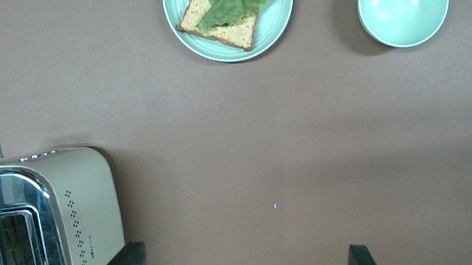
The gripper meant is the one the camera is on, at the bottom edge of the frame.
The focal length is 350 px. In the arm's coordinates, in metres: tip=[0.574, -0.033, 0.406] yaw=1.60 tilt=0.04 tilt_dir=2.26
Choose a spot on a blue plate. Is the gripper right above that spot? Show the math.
Blue plate: at (275, 14)
Going straight down, the gripper lands at: (256, 155)
Error right in the image ~ 0.036 m
Error up in the image ~ 0.224 m
Image right, in the arm's axes = (cos(yaw), sin(yaw)) = (cos(1.60), sin(1.60)) = (-0.029, 1.000)
Image up, in the arm's axes = (-sin(yaw), cos(yaw)) = (-1.000, -0.029)
Move = error right * image right + error up * image up = 0.036 * (-0.029, 1.000) + 0.224 * (-1.000, -0.029) = (-0.225, 0.030) m
Goal = tip + move = (0.574, -0.033) + (-0.225, 0.030) = (0.349, -0.003) m
Length of the move = sqrt((-0.225)**2 + 0.030**2) = 0.227 m
Lined up (within 0.02 m)? 0.227 >= 0.02, so no
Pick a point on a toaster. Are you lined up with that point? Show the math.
Toaster: at (51, 222)
Going straight down, the gripper lands at: (256, 155)
Error right in the image ~ -0.238 m
Error up in the image ~ -0.051 m
Image right, in the arm's axes = (cos(yaw), sin(yaw)) = (cos(1.60), sin(1.60)) = (-0.029, 1.000)
Image up, in the arm's axes = (-sin(yaw), cos(yaw)) = (-1.000, -0.029)
Move = error right * image right + error up * image up = -0.238 * (-0.029, 1.000) + (-0.051) * (-1.000, -0.029) = (0.058, -0.237) m
Goal = tip + move = (0.574, -0.033) + (0.058, -0.237) = (0.632, -0.270) m
Length of the move = sqrt(0.058**2 + (-0.237)**2) = 0.244 m
Lined up (within 0.02 m)? 0.244 >= 0.02, so no
